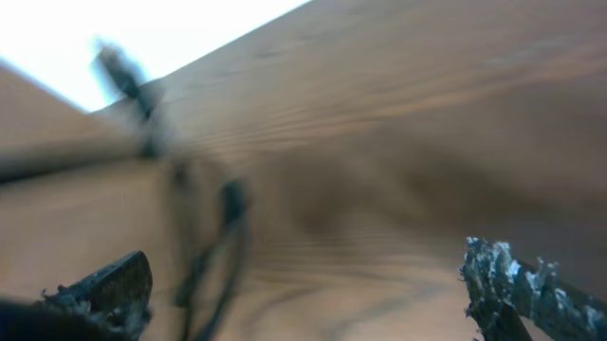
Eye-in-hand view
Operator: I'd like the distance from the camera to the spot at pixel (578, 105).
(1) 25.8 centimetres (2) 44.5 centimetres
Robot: 1
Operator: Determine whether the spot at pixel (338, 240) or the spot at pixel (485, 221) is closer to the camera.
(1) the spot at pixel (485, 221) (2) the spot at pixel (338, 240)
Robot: 1
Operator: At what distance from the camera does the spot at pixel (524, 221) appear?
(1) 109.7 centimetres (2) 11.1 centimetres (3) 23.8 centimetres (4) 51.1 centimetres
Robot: 3
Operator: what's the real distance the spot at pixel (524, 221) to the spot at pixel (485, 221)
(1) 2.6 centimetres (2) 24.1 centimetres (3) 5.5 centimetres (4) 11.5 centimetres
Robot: 1
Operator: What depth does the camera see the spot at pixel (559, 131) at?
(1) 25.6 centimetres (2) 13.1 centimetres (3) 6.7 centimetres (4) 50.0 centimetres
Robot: 1
